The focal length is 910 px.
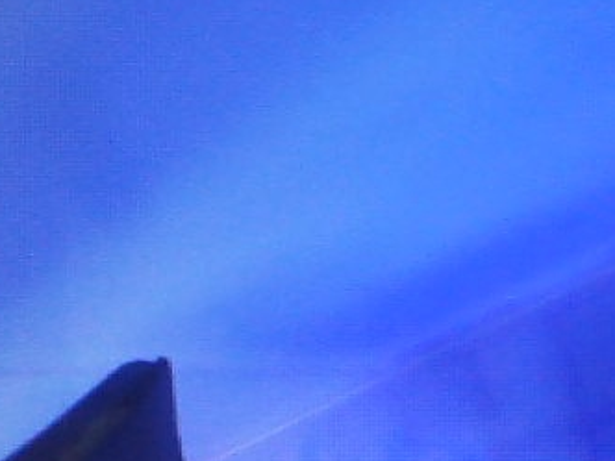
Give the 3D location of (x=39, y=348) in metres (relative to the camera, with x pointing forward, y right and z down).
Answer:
(0.148, -0.041, 0.018)

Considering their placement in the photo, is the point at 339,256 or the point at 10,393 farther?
the point at 10,393

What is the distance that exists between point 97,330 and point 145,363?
0.034 metres

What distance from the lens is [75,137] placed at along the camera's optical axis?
9.4 centimetres

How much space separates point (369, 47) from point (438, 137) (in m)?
0.023

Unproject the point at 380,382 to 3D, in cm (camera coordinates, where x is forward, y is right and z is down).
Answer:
(20.5, 1.6, 3.4)

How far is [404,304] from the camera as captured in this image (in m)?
0.163

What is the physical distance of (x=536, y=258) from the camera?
153mm

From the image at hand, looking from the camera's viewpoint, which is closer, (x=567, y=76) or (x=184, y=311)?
(x=567, y=76)

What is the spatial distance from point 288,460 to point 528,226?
0.359 ft

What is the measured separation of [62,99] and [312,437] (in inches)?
5.82

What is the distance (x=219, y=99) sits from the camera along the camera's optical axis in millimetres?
92

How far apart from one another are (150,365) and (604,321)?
88mm

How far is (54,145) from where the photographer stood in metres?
0.095

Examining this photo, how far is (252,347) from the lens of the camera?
6.62 inches

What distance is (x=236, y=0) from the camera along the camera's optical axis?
0.078 metres

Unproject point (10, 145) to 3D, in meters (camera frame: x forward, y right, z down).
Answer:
(0.093, -0.029, -0.008)

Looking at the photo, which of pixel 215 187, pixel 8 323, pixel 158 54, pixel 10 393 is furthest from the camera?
pixel 10 393

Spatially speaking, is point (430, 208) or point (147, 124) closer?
point (147, 124)

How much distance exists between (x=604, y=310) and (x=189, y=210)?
0.086 metres

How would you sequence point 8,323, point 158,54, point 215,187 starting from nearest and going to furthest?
point 158,54
point 215,187
point 8,323

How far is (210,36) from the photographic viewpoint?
3.24 inches

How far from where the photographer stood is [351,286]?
0.488 feet
